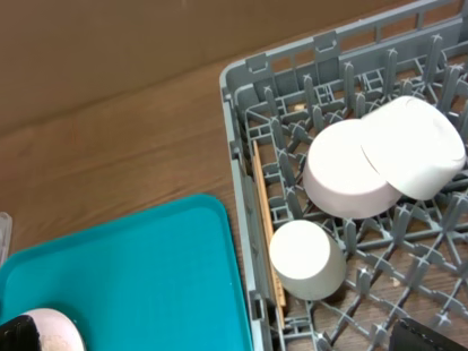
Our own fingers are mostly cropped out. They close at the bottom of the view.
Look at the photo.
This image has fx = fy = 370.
<question>you're the gripper. is the white cup at column 304, row 253 less than 30 cm from your fingertips?</question>
<answer>yes</answer>
